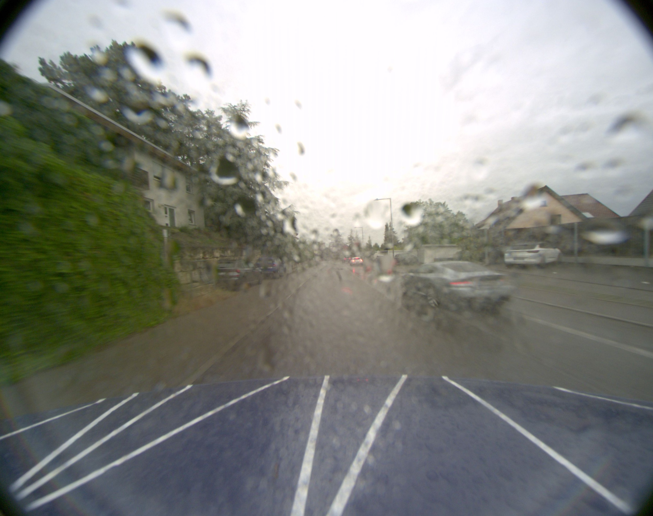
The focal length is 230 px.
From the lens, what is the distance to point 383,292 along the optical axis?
10.4 meters

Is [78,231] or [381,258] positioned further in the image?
[381,258]

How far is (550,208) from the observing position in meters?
27.7

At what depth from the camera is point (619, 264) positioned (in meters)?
12.7

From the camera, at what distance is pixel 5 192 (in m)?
3.33

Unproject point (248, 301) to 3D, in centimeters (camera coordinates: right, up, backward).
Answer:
(-313, -160, -901)

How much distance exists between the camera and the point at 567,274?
11.7 m

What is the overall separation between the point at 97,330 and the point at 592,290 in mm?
14167

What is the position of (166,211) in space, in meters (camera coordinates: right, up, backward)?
(-12.25, 3.77, -17.43)

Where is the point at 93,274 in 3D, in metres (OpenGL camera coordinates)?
(-4.53, -0.26, -4.43)

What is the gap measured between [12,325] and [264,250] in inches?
762

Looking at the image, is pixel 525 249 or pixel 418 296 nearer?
pixel 418 296

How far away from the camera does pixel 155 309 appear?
5680 mm

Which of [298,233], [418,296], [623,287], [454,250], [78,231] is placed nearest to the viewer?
[78,231]

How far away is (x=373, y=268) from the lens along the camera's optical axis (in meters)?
26.7

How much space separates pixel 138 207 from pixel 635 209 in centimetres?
3317

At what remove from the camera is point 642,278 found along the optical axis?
381 inches

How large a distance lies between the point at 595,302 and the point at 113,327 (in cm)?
1192

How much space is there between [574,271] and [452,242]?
16577 millimetres

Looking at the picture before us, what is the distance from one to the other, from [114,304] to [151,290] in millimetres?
1309

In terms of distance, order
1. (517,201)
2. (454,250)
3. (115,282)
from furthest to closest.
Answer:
(517,201) → (454,250) → (115,282)

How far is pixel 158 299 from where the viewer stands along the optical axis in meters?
6.00
